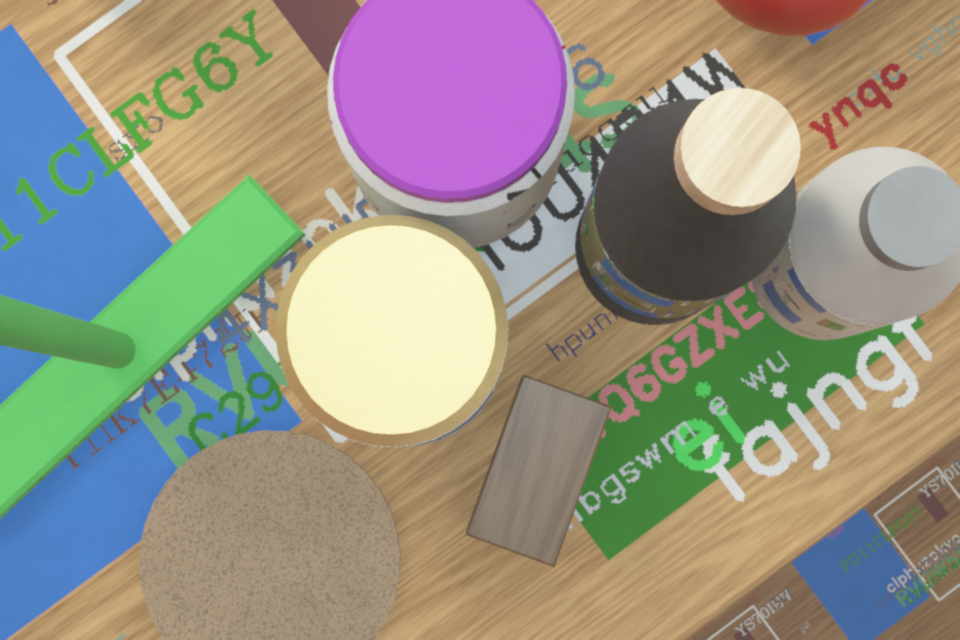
Relative to the camera, the jar at pixel (453, 110) sits at a depth of 56.4 centimetres.
Seen from the camera, the coaster at pixel (269, 544) lies at a depth of 67.9 centimetres.
Between the surface at (867, 543) and the can at pixel (392, 331), the distance is 105.4 centimetres.
